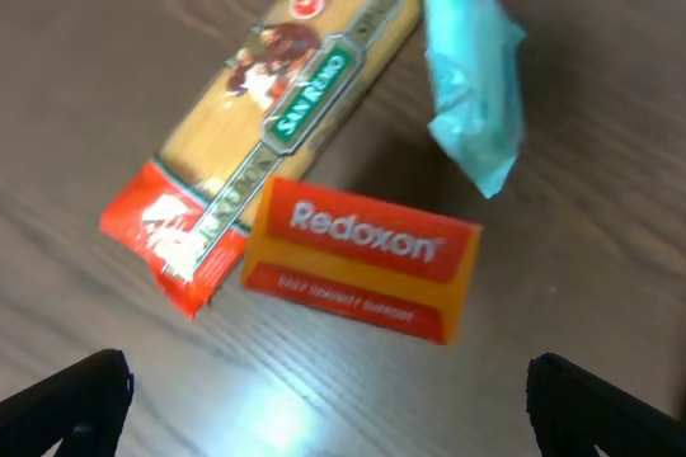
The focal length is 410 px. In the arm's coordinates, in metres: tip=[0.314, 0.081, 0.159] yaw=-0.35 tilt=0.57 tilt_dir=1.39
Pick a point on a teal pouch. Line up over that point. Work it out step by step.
Teal pouch: pixel (477, 89)
Where the gripper would land: (354, 309)
Offset right in the picture ≈ 0.065 m
Offset up in the picture ≈ 0.119 m
Picture right, in the arm's axes = (cos(yaw), sin(yaw)) = (cos(-0.35), sin(-0.35)) = (0.939, -0.343)
Picture up, in the arm's axes = (-sin(yaw), cos(yaw)) = (0.343, 0.939)
Move = offset right · picture right + offset up · picture up = 0.065 · (0.939, -0.343) + 0.119 · (0.343, 0.939) = (0.102, 0.089) m
New position = tip + move = (0.314, 0.081) + (0.102, 0.089) = (0.416, 0.170) m
Distance to move = √(0.102² + 0.089²) = 0.135 m
Lined up to begin with (within 0.02 m)? 0.135 ≥ 0.02, so no
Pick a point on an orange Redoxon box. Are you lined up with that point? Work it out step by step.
Orange Redoxon box: pixel (363, 259)
Where the gripper would land: (354, 309)
Offset right in the picture ≈ 0.009 m
Offset up in the picture ≈ 0.028 m
Picture right, in the arm's axes = (cos(yaw), sin(yaw)) = (cos(-0.35), sin(-0.35)) = (0.939, -0.343)
Picture up, in the arm's axes = (-sin(yaw), cos(yaw)) = (0.343, 0.939)
Move = offset right · picture right + offset up · picture up = 0.009 · (0.939, -0.343) + 0.028 · (0.343, 0.939) = (0.018, 0.023) m
New position = tip + move = (0.314, 0.081) + (0.018, 0.023) = (0.332, 0.104) m
Distance to move = √(0.018² + 0.023²) = 0.029 m
Lined up (within 0.02 m)? 0.029 ≥ 0.02, so no
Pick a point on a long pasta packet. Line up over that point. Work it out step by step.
Long pasta packet: pixel (263, 141)
Where the gripper would land: (354, 309)
Offset right in the picture ≈ -0.053 m
Offset up in the picture ≈ 0.102 m
Picture right, in the arm's axes = (cos(yaw), sin(yaw)) = (cos(-0.35), sin(-0.35)) = (0.939, -0.343)
Picture up, in the arm's axes = (-sin(yaw), cos(yaw)) = (0.343, 0.939)
Move = offset right · picture right + offset up · picture up = -0.053 · (0.939, -0.343) + 0.102 · (0.343, 0.939) = (-0.015, 0.114) m
New position = tip + move = (0.314, 0.081) + (-0.015, 0.114) = (0.299, 0.195) m
Distance to move = √((-0.015)² + 0.114²) = 0.115 m
Lined up to begin with (within 0.02 m)? 0.115 ≥ 0.02, so no
